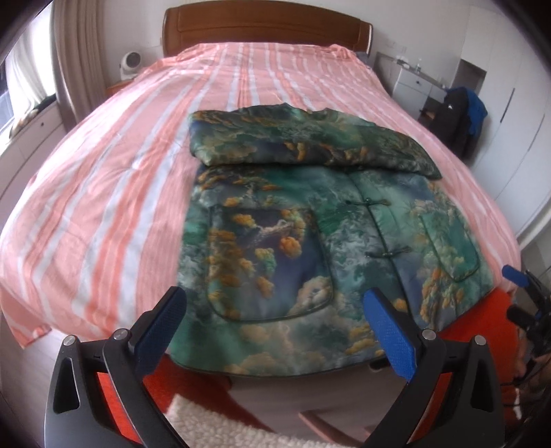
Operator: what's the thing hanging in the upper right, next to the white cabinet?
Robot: It's a dark navy or black piece of cloth, maybe clothing.
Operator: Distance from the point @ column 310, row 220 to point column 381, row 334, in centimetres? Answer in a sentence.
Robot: The distance from point column 381, row 334 to the point @ column 310, row 220 is 21.4 centimeters.
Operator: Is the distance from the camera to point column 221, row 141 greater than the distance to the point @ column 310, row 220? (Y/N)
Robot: Y
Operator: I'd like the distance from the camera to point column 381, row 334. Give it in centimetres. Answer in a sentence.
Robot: The camera depth at point column 381, row 334 is 8.3 centimeters.
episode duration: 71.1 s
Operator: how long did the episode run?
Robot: The episode ran for 71.1 s.
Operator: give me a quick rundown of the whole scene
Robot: A bedroom seen from above the foot of a bed with striped pink and white bedding. A mottled green garment with pockets is spread out on it, with its far end folded over. Black and red gripper fingers are in the foreground, and there's white furniture on both sides.
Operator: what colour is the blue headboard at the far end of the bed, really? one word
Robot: Brown
